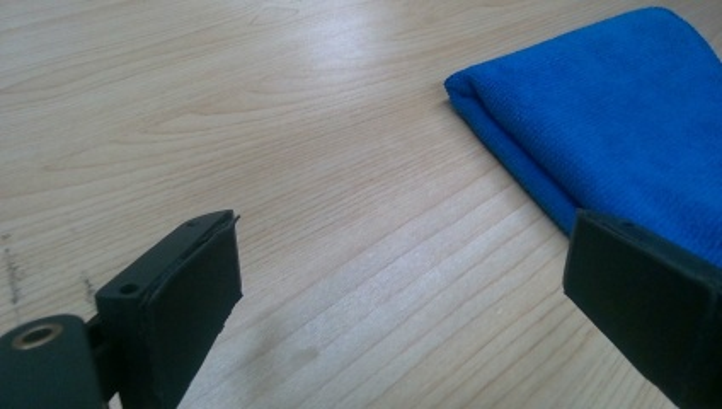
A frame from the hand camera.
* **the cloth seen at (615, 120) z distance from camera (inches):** 7
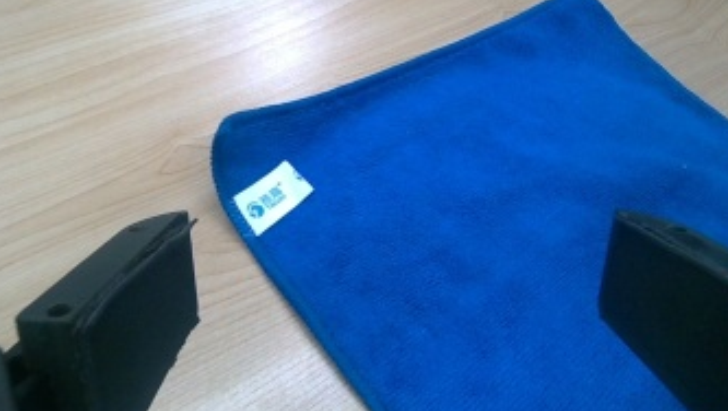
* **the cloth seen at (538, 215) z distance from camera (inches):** 9
